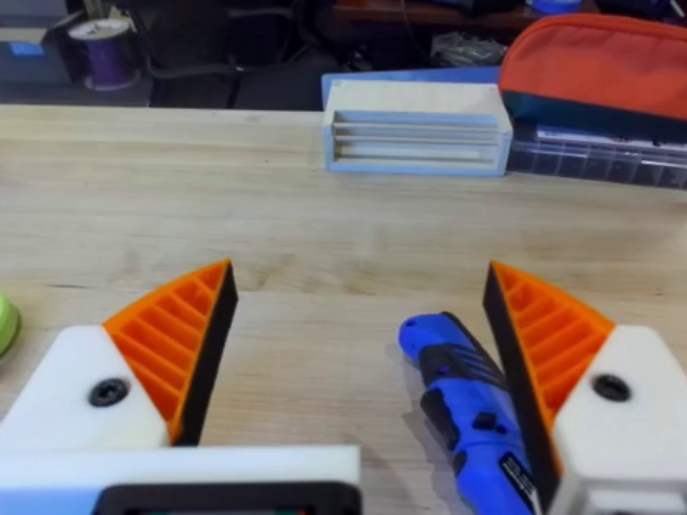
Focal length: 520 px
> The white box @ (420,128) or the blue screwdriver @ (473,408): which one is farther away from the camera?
the white box
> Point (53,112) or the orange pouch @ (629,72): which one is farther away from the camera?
point (53,112)
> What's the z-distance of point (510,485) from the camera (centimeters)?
around 24.8 centimeters
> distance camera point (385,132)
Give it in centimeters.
around 52.0 centimeters
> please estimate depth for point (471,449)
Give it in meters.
around 0.268 meters
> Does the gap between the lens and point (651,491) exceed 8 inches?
no
